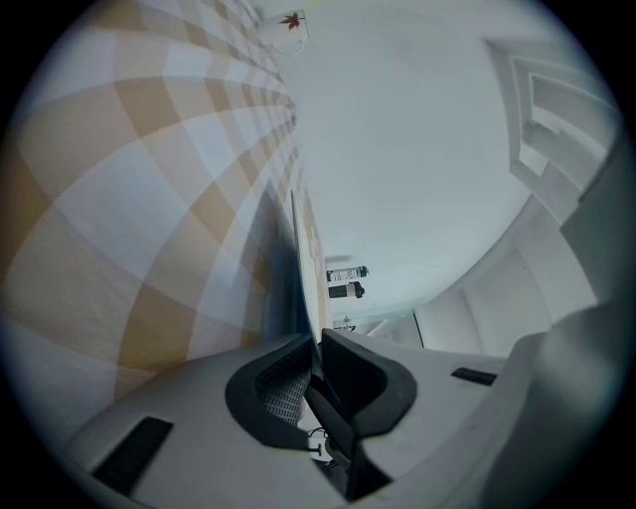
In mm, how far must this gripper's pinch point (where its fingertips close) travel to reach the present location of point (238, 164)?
154

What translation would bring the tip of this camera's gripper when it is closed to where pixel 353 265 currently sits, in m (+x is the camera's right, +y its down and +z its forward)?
(0.234, 0.032, 0.924)

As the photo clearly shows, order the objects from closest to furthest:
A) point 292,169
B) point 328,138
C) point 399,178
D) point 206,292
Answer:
1. point 206,292
2. point 292,169
3. point 328,138
4. point 399,178

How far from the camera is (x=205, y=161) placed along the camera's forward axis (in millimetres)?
72

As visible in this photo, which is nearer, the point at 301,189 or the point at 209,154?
the point at 209,154

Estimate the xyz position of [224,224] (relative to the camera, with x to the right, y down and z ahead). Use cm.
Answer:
(-6.6, -2.1, 9.2)

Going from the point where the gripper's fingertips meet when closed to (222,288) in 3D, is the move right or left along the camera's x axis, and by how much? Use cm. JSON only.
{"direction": "left", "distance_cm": 6.9}

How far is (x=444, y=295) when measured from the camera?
7.963ft

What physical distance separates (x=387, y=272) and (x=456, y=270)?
957 millimetres

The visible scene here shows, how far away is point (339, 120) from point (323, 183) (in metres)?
0.224

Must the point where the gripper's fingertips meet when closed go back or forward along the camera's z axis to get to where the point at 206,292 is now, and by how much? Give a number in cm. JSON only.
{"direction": "back", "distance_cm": 4.0}

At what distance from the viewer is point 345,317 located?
217.3 centimetres

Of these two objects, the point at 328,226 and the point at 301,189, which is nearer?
the point at 301,189

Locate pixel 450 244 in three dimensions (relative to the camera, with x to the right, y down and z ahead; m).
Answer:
(0.967, -0.072, 0.888)

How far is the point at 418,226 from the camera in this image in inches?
28.98

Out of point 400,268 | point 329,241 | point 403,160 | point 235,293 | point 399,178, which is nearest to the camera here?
point 235,293

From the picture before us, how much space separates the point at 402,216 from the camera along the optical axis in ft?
2.220

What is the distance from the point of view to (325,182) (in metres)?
0.529

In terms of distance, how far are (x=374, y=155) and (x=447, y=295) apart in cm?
331.9

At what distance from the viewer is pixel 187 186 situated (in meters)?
0.061

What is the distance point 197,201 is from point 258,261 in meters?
0.077

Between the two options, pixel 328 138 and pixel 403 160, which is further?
pixel 403 160

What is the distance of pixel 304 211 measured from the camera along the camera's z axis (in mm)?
420

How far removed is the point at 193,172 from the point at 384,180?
24.18 inches

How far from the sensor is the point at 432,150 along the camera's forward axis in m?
0.410

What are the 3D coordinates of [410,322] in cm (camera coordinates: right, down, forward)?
(187.1, 140.0, 260.6)

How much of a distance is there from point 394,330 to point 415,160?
3.918 meters
